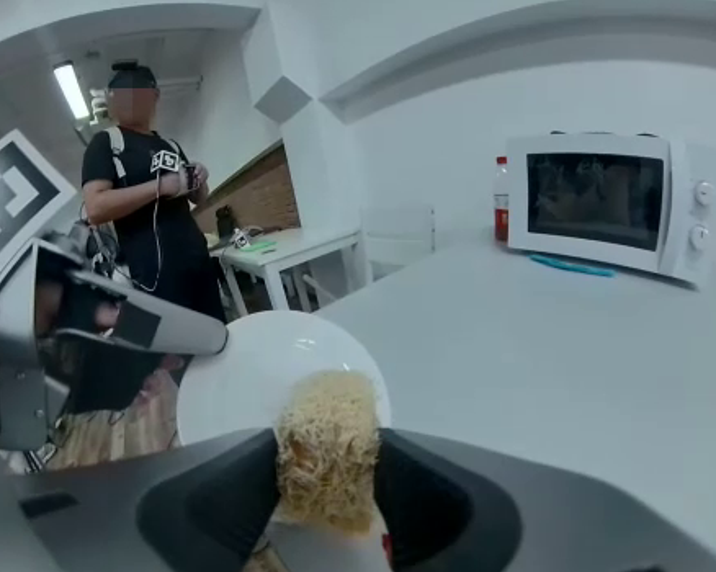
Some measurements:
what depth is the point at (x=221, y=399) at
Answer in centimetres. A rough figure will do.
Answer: ~14 centimetres
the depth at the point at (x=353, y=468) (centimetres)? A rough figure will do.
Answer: ~8 centimetres
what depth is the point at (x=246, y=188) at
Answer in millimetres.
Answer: ~2547 millimetres
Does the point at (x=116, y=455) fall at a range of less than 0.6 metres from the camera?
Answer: No
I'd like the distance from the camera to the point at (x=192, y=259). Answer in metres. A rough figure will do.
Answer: ~0.75 metres
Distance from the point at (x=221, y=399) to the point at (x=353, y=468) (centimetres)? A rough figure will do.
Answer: ~11 centimetres
